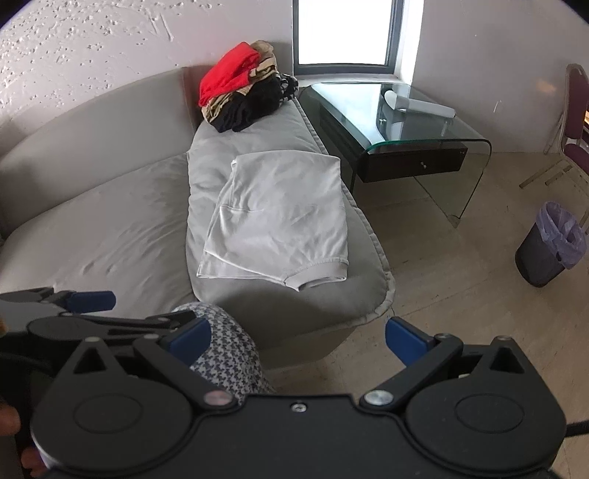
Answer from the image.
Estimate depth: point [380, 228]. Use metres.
0.932 metres, roughly.

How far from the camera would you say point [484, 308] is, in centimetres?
Point [484, 308] sits about 73.0 centimetres away.

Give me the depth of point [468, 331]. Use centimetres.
The depth is 68.9 centimetres.

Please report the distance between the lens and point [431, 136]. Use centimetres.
Roughly 62.9 centimetres.

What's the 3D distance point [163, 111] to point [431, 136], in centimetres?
I'd say 73.8 centimetres.

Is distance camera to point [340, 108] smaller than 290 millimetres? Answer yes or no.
No

